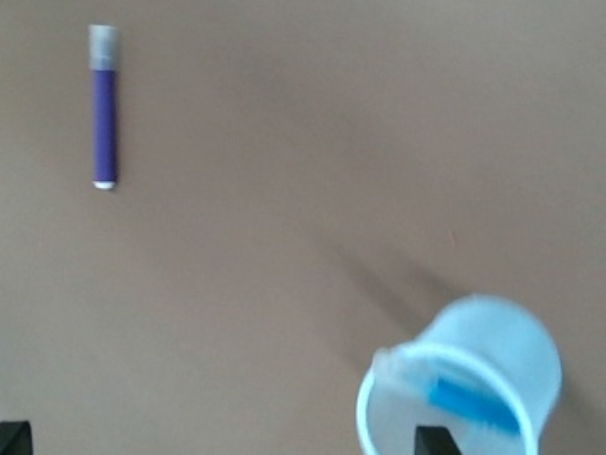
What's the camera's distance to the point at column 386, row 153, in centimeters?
41 cm.
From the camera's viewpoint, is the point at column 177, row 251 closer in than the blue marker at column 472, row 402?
No.
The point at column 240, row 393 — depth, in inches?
20 in.
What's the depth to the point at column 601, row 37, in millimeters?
338 mm.
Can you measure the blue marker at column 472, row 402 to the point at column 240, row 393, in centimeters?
21 cm.
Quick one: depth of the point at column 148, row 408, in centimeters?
56 cm.
